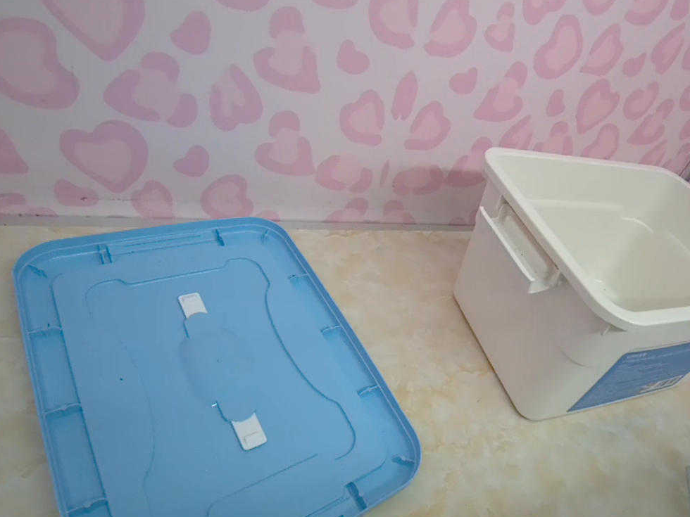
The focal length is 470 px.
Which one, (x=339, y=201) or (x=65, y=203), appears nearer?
(x=65, y=203)

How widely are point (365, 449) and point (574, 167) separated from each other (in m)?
0.38

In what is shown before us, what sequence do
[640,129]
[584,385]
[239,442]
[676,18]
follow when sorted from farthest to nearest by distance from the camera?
1. [640,129]
2. [676,18]
3. [584,385]
4. [239,442]

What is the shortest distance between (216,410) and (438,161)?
414mm

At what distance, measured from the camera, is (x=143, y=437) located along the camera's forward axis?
368mm

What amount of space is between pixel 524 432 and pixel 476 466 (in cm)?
7.2

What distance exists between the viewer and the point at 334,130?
1.904ft

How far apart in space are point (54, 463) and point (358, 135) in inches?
16.60

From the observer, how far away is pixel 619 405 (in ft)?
1.60

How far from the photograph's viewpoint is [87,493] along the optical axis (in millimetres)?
336

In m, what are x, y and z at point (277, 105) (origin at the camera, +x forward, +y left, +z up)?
(0.546, 0.067, 0.152)

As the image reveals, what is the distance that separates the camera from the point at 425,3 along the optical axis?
1.696 ft

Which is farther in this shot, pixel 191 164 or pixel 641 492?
pixel 191 164

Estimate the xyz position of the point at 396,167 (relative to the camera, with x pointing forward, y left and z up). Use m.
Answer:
(0.632, -0.072, 0.110)

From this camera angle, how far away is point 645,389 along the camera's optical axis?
0.48 m

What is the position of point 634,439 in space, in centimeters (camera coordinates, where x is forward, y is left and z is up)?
(45.8, -31.6, -18.5)

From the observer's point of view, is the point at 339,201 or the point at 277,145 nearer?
the point at 277,145

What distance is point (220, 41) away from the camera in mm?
495

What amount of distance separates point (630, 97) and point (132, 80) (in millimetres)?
643

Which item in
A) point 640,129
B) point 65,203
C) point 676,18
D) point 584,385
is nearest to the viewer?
point 584,385

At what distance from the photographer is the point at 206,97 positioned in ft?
1.72

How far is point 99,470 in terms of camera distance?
34.6 cm

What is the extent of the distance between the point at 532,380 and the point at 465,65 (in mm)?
358
